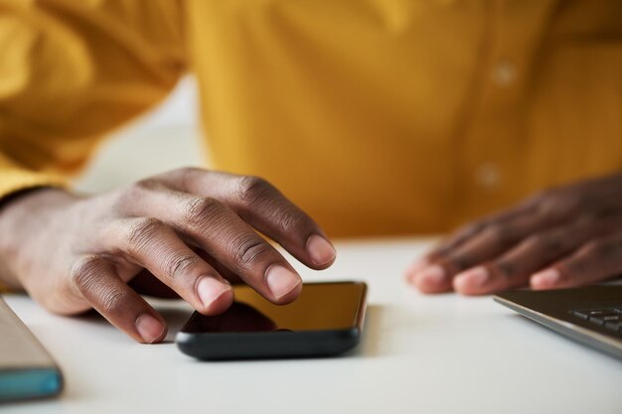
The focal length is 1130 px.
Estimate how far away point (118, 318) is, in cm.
49.0
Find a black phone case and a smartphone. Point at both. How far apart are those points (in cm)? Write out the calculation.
Black phone case: at (270, 343), depth ≈ 45.6 cm
Smartphone: at (280, 325), depth ≈ 47.1 cm
Offset in the image plane ≈ 0.7 cm
Depth offset = 47.1 − 45.6 = 1.5 cm
Total distance = √(offset in the image plane² + depth offset²) = √(0.7² + 1.5²) = 1.7 cm
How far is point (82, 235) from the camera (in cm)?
54.3
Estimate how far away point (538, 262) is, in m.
0.61
